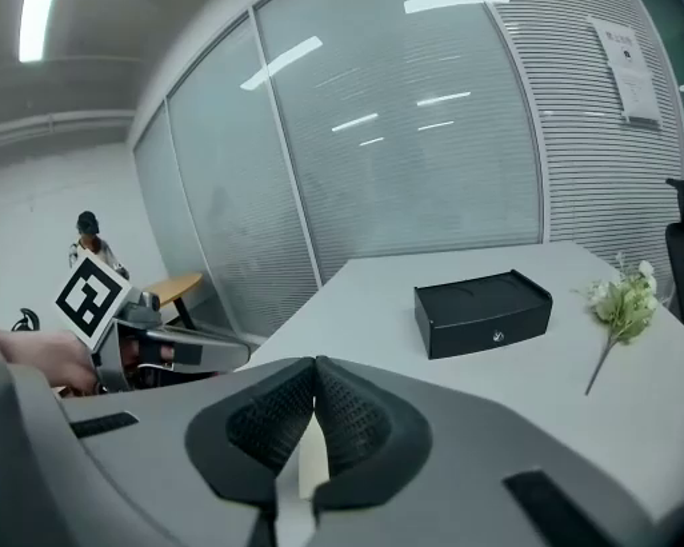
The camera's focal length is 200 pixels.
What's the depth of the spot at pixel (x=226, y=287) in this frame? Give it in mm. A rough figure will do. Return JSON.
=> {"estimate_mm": 1560}
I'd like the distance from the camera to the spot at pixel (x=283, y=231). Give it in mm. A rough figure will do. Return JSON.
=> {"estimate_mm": 1163}
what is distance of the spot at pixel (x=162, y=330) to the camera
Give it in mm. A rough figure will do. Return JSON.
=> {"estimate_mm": 142}
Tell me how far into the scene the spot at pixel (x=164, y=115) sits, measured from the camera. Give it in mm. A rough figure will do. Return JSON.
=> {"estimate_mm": 1088}
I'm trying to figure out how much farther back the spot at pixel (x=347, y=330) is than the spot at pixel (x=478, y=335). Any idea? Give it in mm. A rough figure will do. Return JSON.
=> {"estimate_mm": 171}
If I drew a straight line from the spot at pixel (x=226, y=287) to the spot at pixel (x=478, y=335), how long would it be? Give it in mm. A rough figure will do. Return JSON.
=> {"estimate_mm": 1740}
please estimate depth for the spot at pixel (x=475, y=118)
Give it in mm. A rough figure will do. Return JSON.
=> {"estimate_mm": 638}
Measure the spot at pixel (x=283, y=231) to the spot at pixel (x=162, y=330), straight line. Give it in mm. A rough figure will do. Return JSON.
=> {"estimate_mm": 1083}
